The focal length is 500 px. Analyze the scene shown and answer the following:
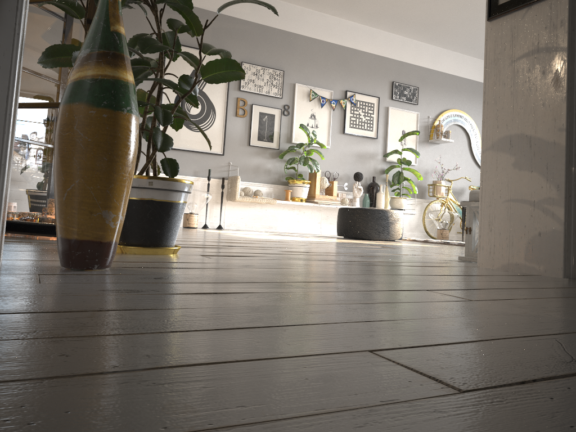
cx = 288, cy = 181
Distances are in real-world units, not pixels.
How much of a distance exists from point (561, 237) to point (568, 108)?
1.73 ft

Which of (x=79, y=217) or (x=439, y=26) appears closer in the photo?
(x=79, y=217)

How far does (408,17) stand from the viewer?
6.76 metres

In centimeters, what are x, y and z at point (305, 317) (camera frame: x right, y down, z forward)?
(3, 23, 85)

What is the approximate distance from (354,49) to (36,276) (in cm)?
642

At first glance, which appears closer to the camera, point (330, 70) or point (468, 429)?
point (468, 429)

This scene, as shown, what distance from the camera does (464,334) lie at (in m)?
0.79

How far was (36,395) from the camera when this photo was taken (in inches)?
16.9

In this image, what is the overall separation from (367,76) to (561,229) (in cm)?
539

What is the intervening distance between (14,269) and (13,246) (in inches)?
29.2

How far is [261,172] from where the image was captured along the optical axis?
626 cm

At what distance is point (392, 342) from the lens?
0.71 metres

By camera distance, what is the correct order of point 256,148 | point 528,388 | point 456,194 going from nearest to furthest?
1. point 528,388
2. point 256,148
3. point 456,194

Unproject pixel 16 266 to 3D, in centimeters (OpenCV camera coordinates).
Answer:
(-70, 22, 129)

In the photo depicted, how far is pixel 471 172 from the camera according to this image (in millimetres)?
8028

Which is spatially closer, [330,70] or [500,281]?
[500,281]

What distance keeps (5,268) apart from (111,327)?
0.72m

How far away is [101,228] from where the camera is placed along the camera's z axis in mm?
1286

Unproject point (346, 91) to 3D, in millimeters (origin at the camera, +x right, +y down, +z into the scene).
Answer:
(814, -1254, 6891)

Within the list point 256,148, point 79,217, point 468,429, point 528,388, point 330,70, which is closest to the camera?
point 468,429

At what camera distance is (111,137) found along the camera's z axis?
1.28m

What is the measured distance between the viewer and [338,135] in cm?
683

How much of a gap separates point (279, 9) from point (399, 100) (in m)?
2.21
